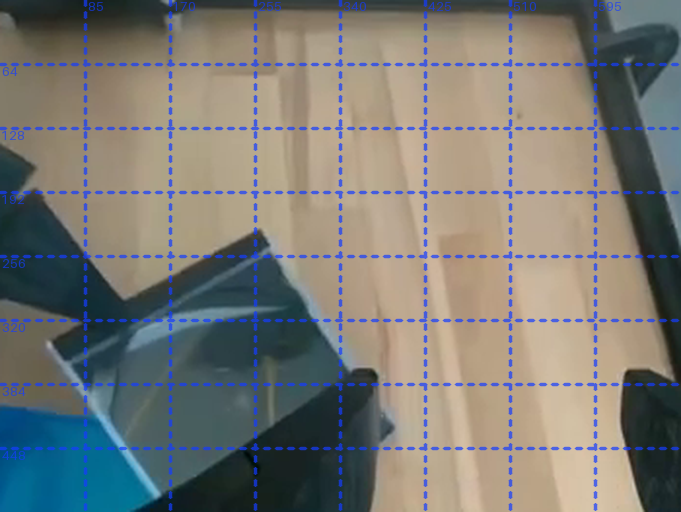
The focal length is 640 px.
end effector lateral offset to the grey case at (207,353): left by 0.13 metres
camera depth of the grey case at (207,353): 0.34 metres
